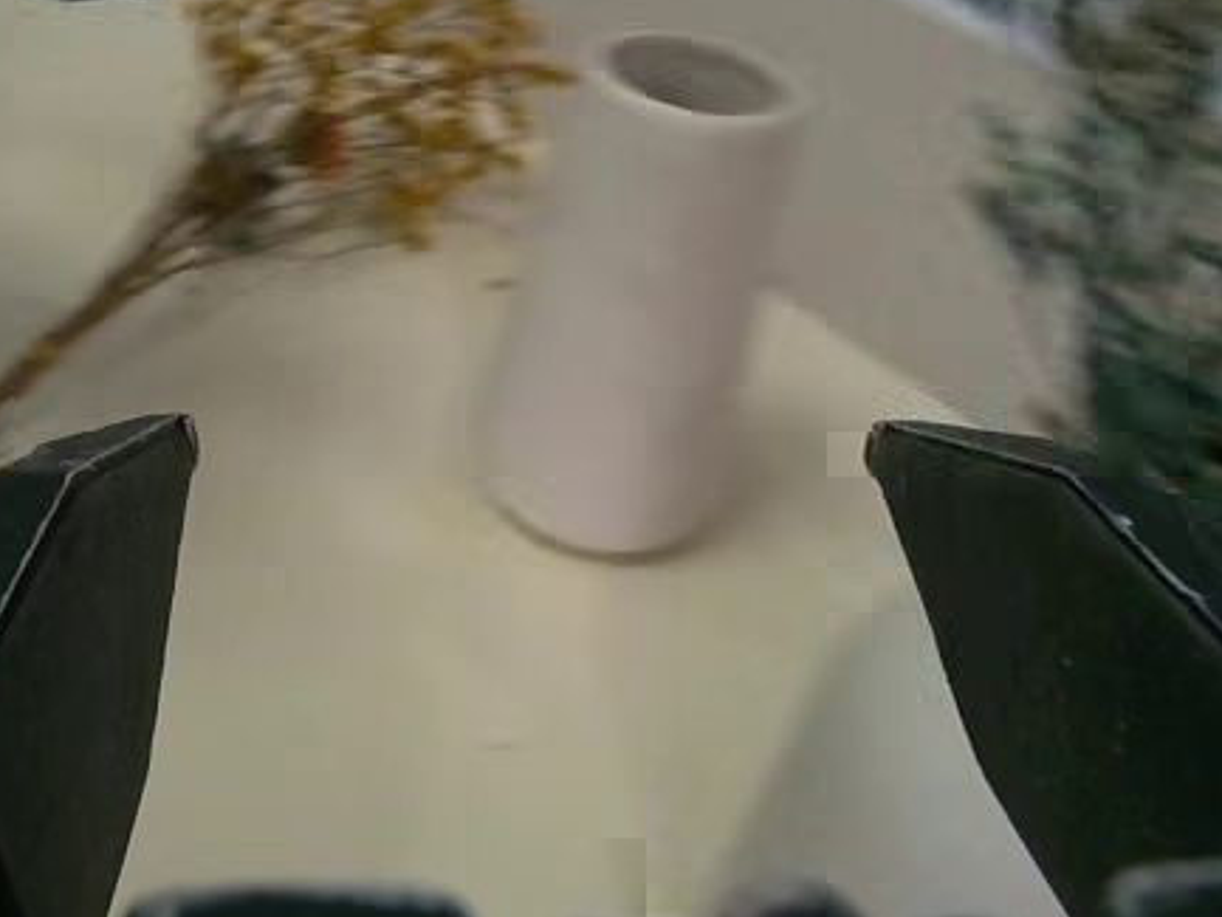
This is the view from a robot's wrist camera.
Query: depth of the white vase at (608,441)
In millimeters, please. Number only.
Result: 314
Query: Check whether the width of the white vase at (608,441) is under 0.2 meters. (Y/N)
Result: Y
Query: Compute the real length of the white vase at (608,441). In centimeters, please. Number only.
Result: 14.8
